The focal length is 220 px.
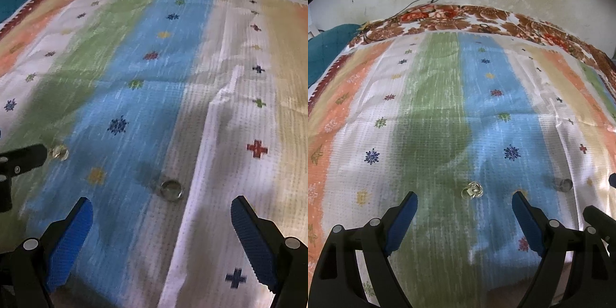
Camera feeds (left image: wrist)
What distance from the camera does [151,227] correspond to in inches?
6.61

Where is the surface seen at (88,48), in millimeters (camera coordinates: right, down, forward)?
(-104, -163, 296)

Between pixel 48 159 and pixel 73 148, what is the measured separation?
0.108 ft

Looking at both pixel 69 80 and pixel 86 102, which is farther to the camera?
pixel 69 80

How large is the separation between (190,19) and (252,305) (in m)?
0.38

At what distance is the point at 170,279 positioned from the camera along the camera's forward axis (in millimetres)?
146

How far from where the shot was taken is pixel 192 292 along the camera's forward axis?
0.453 ft

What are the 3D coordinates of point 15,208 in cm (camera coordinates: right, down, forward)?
(-14.7, 5.8, 18.7)

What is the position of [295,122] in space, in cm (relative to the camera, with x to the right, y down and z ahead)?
(14.8, -3.3, 18.9)

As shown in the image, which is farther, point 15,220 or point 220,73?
point 220,73

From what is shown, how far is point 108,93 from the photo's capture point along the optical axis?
24.3 cm

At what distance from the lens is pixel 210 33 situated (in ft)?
0.90

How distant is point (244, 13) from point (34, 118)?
0.38 metres

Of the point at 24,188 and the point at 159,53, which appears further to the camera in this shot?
the point at 159,53

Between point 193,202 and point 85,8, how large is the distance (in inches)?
17.48

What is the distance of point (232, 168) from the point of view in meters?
0.18

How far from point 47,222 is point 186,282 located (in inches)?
5.30

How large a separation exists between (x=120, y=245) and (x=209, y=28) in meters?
0.31

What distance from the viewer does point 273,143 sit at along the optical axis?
7.18 inches

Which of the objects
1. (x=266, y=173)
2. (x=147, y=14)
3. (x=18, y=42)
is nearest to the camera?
(x=266, y=173)

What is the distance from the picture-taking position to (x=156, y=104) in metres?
0.22

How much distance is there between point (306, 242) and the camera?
14.0 centimetres

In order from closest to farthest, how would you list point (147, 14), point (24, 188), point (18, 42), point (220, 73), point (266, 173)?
1. point (266, 173)
2. point (24, 188)
3. point (220, 73)
4. point (147, 14)
5. point (18, 42)
